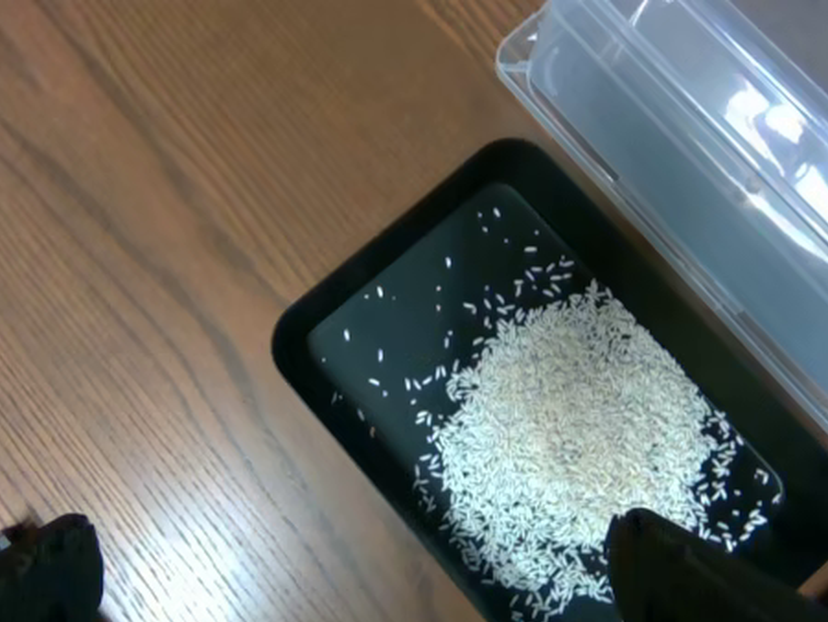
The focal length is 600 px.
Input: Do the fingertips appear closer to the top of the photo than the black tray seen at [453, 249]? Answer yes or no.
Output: No.
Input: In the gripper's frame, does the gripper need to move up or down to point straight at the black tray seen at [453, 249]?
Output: Down.
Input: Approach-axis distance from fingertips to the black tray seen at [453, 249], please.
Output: 271 mm.
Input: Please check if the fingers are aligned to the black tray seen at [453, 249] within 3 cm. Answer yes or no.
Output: No.
